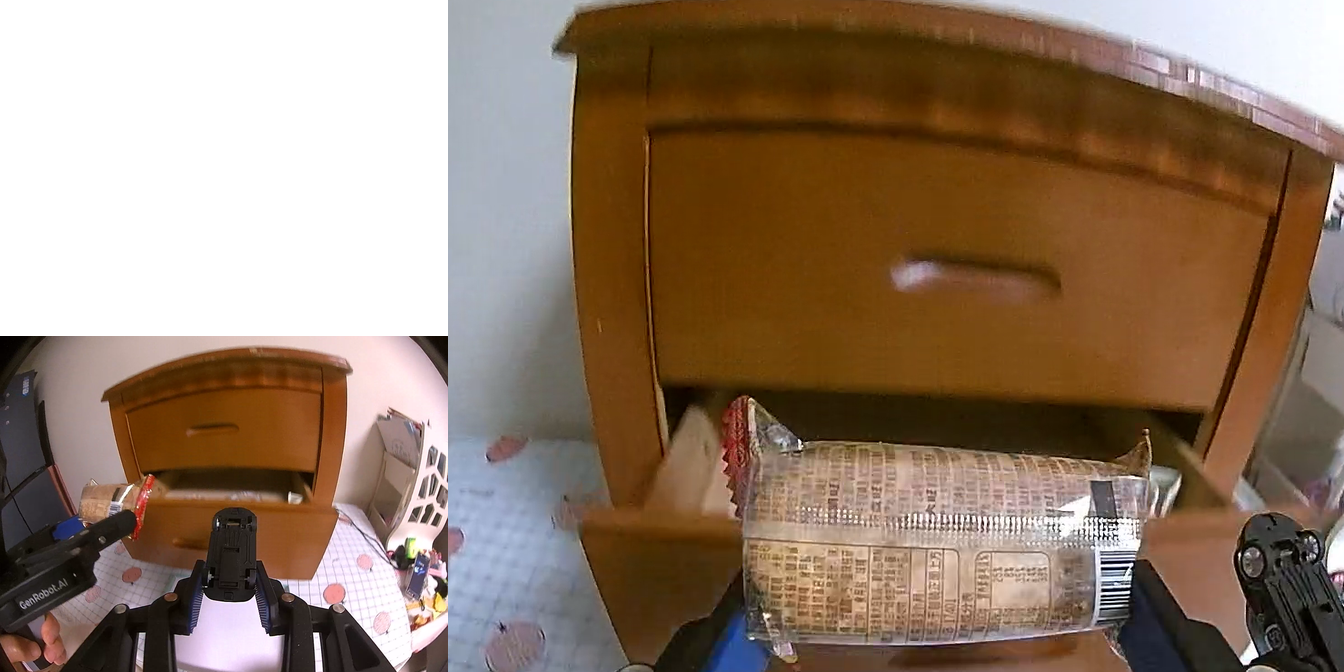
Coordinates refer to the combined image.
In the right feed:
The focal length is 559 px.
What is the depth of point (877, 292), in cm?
31.0
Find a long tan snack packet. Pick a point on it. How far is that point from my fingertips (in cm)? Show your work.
Where the fingertips would meet: at (941, 562), depth ≈ 13.1 cm
Long tan snack packet: at (938, 553), depth ≈ 10.5 cm
Ahead = object depth - fingertip depth = 10.5 - 13.1 = -2.6 cm
Right of the fingertips ≈ -0.1 cm
Down from the fingertips ≈ -0.9 cm
Straight-line distance = sqrt(ahead^2 + right^2 + down^2) = sqrt((-2.6)^2 + (-0.1)^2 + (-0.9)^2) = 2.8 cm
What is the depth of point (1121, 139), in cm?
28.4
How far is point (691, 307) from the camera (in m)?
0.29
